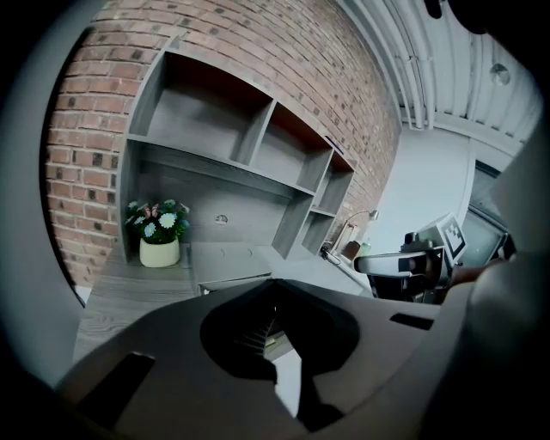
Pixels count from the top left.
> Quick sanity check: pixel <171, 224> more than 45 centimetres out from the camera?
No
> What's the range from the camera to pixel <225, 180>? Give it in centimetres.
Approximately 44.4 centimetres
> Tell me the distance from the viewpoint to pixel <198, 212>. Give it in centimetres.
Approximately 44.4 centimetres
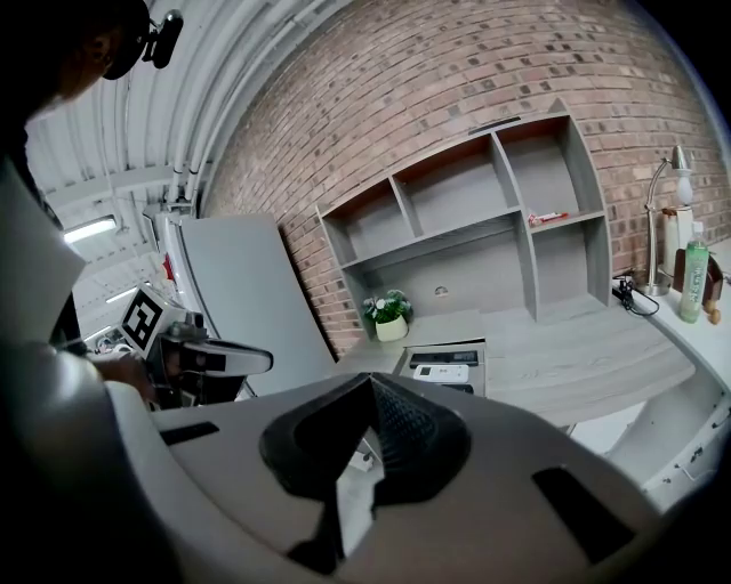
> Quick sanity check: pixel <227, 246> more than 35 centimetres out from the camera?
Yes
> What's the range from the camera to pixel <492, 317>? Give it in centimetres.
Approximately 53.2 centimetres
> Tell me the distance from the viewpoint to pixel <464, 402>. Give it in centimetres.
Approximately 6.1 centimetres
